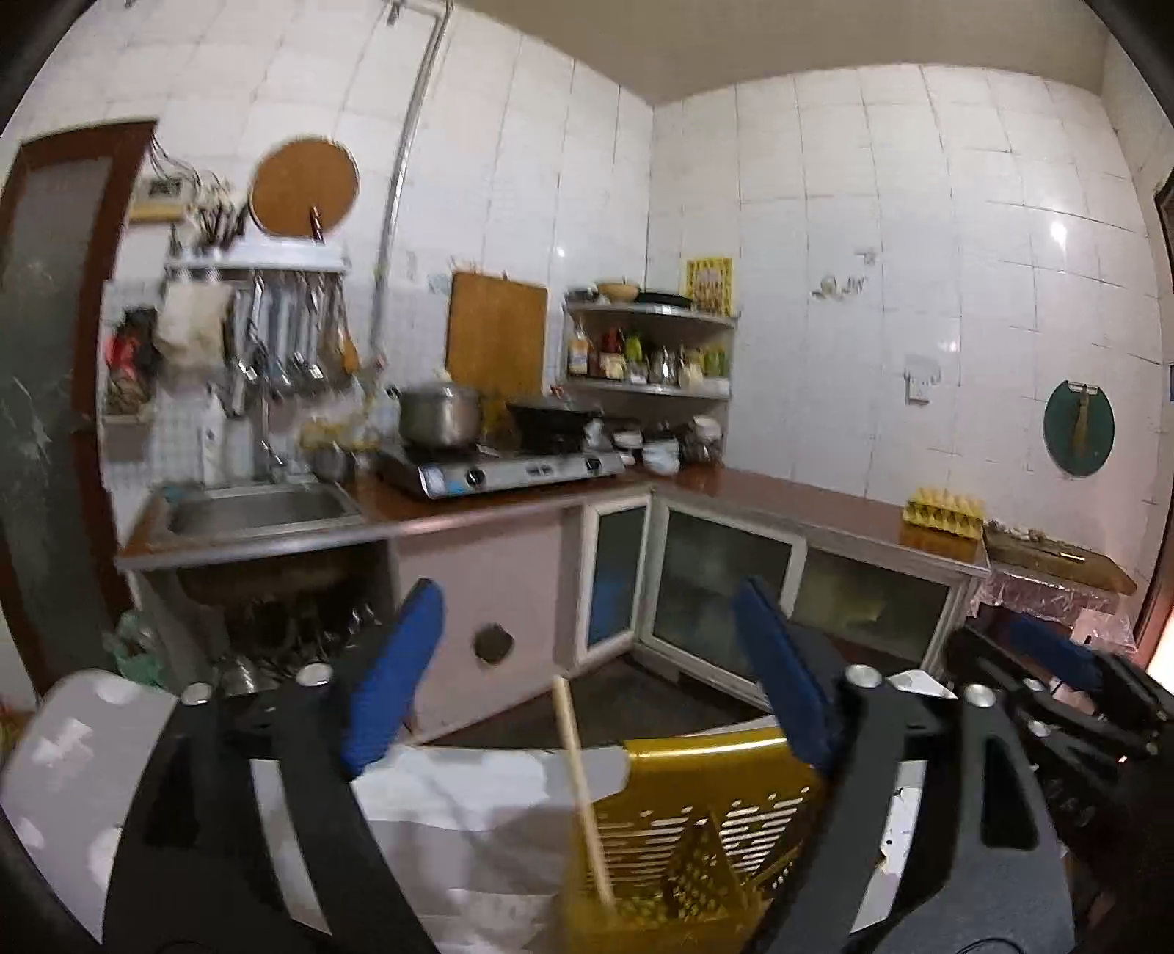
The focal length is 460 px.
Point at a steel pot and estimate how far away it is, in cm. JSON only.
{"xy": [439, 417], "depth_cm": 115.4}
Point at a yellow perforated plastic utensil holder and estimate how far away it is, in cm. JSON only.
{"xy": [683, 830], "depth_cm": 19.0}
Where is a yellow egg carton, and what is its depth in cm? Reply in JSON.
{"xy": [943, 510], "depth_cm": 109.2}
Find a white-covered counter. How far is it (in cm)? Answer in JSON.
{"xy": [470, 823], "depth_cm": 25.8}
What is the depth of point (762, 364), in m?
1.811
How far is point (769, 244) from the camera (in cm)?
170.7
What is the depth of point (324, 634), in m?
1.168
